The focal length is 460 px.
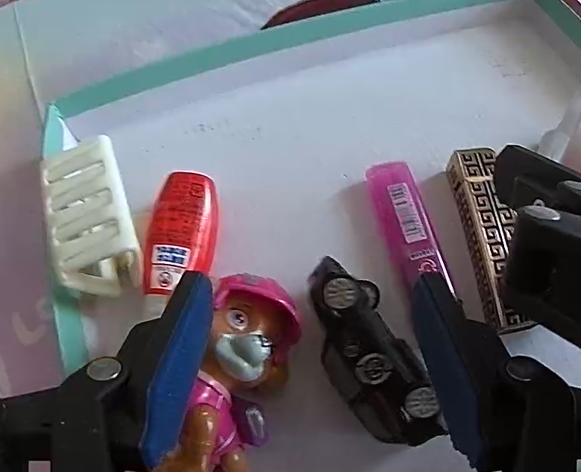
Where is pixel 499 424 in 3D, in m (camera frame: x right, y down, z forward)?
(0.035, 0.034, 0.069)

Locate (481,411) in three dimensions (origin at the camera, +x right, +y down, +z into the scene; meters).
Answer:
(0.033, 0.032, 0.072)

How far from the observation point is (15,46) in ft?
0.82

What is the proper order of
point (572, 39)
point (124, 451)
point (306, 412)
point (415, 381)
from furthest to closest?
point (572, 39), point (306, 412), point (415, 381), point (124, 451)

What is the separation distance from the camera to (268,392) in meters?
0.16

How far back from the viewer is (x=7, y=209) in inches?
7.85

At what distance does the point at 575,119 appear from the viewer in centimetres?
16.1

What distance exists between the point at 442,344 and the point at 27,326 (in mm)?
170

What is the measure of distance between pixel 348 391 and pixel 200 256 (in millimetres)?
72

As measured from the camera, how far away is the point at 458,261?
18.0 centimetres

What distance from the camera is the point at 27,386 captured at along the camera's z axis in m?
0.17

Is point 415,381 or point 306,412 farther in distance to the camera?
point 306,412

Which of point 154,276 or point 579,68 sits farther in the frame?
point 579,68

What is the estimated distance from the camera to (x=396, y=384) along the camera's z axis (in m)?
0.13

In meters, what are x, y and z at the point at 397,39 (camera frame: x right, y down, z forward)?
(0.058, -0.106, 0.228)

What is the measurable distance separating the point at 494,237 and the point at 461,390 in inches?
4.05

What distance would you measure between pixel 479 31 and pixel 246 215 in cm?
17.7

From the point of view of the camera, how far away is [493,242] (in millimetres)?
167

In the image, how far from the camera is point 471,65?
0.23 meters

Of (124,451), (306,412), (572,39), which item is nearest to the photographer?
(124,451)

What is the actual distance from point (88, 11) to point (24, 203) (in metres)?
0.15

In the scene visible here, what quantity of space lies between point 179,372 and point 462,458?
0.384 feet
